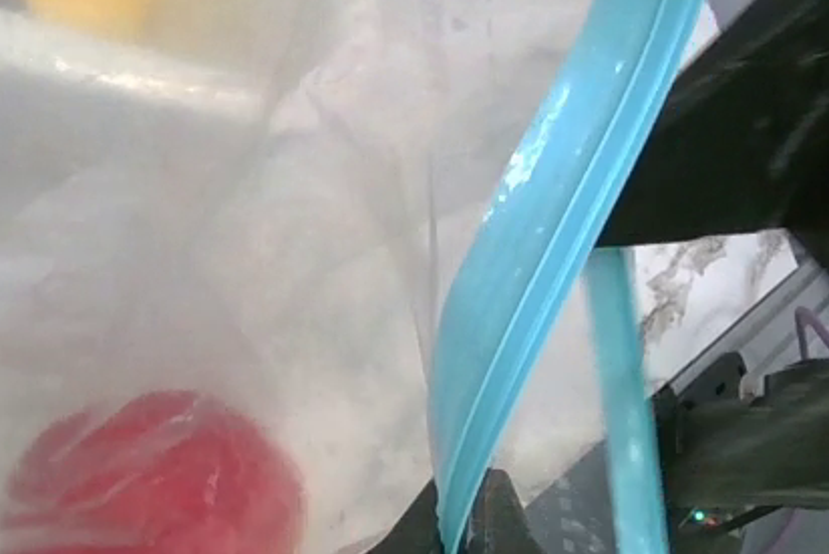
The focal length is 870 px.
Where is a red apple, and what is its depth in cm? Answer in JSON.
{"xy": [151, 516], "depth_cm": 35.1}
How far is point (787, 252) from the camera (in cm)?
78.1
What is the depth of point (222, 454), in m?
0.380
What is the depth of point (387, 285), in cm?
45.6
